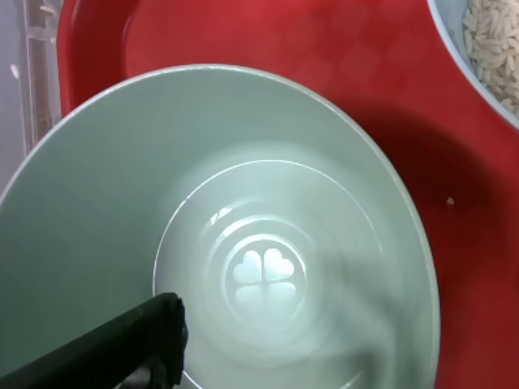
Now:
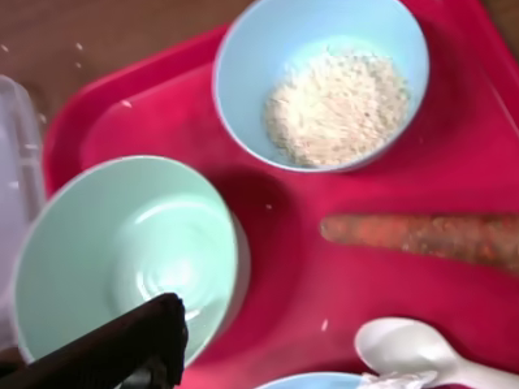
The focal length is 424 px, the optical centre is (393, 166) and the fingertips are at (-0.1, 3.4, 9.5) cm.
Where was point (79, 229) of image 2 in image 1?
[105, 185]
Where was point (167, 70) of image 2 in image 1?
out of view
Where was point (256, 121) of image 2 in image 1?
[458, 31]
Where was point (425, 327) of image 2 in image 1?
out of view
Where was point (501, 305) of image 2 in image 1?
out of view
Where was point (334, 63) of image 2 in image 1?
out of view
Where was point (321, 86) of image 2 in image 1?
out of view
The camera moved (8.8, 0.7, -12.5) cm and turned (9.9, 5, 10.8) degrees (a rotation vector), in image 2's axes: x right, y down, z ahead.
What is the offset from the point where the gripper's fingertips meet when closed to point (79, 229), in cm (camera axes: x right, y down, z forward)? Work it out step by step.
Match in image 1: (105, 185)
Lens distortion: small
With the camera's turn undone = (105, 185) rotated by (-9.9, -5, -10.8) degrees = (53, 327)
Disparity in y = 327 - 229 = 98 px
Pixels from centre = 327 - 166 = 161 px
Depth = (focal length * move down - pixels from centre * move ahead) / disparity = (424 * 0.7 - 161 * (-12.5)) / 98 = (296.8 - (-2012.5)) / 98 = 2309.3 / 98 = 23.6 cm
Right of the camera: about -17.7 cm
Down from the camera: about 3.6 cm
From the fingertips = (right, down, depth) - fingertips = (-17.7, 3.6, 23.6) - (-0.1, 3.4, 9.5) = (-17.6, 0.2, 14.1) cm
Between the fingers? no
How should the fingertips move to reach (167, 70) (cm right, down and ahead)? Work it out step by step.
Match in image 1: out of view, so can't triangulate
Estimated depth: about 28.9 cm
Right of the camera: about -15.6 cm
Down from the camera: about -6.6 cm
From the fingertips = (right, down, depth) - fingertips = (-15.6, -6.6, 28.9) - (-0.1, 3.4, 9.5) = (-15.5, -10.0, 19.4) cm
Between the fingers? no
